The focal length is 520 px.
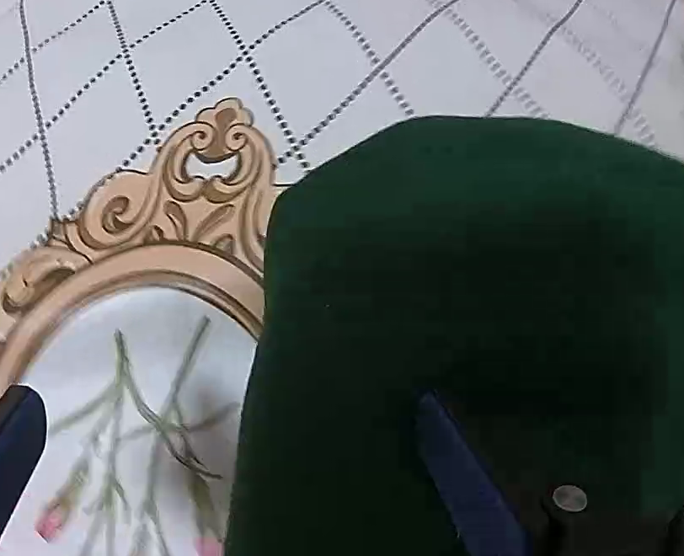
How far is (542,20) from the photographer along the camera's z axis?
249mm

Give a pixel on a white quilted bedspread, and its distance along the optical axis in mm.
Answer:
[72, 29], 229 mm

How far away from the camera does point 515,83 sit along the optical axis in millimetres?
232

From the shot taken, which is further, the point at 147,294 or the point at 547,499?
the point at 147,294

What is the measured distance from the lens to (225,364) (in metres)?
0.188

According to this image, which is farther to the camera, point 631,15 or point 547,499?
point 631,15

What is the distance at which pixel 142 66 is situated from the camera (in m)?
0.223

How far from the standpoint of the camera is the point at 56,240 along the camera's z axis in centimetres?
19.4

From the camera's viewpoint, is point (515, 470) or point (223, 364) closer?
point (515, 470)

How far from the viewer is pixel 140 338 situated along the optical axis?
0.189 metres

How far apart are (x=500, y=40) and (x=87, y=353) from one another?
24.7 cm

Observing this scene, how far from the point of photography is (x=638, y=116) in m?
0.237

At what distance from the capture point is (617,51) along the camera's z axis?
251 mm

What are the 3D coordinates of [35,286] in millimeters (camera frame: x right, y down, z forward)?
(-127, 5, 188)

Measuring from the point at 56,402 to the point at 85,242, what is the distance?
68mm

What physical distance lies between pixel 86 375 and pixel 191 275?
0.193 feet

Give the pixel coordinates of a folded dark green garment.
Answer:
[542, 315]

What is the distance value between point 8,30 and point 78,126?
3.93 inches

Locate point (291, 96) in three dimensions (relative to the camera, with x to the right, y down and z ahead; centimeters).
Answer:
(-2.1, -8.2, 22.2)
